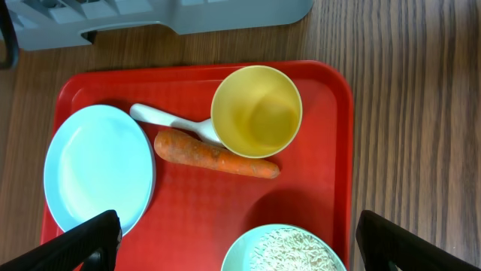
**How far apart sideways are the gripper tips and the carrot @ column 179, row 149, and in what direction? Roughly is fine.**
68 mm left.

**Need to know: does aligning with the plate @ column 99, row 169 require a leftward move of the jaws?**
yes

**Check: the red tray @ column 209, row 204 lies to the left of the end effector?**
yes

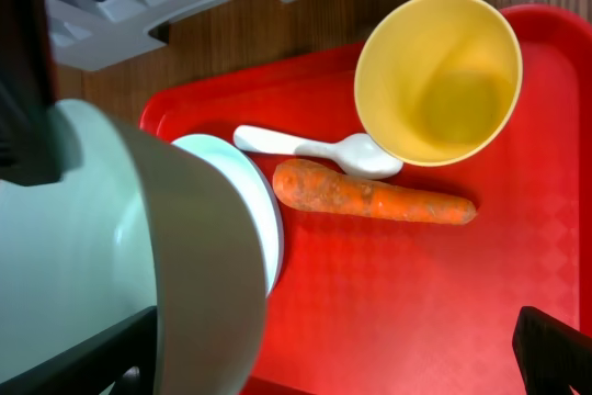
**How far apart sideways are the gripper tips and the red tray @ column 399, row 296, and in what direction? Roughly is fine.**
41 mm right.

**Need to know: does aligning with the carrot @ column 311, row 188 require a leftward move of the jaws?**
yes

